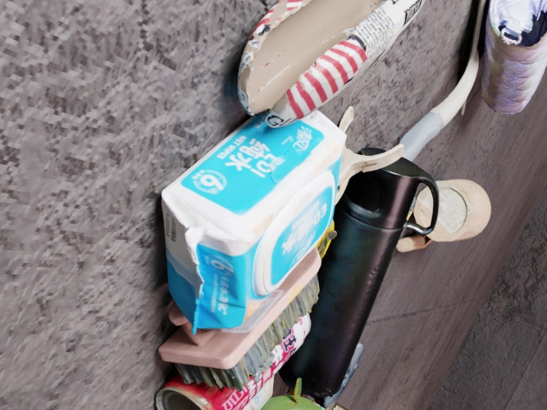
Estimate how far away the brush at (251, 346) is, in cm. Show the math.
Opposite edges: (159, 354), (319, 292)
Physical span across the line of sight ≈ 12.2 cm
Apparent span = sqrt((319 - 159)^2 + (354 - 292)^2) = 172 px
Focal length ≈ 750 px
Depth = focal length * physical span / apparent span = 750 * 12.2 / 172 = 53.2 cm
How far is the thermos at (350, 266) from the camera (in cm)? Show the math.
Opposite edges: (414, 163), (287, 383)
Physical span across the line of sight ≈ 24.1 cm
Apparent span = sqrt((414 - 287)^2 + (383 - 163)^2) = 254 px
Depth = focal length * physical span / apparent span = 750 * 24.1 / 254 = 71.2 cm
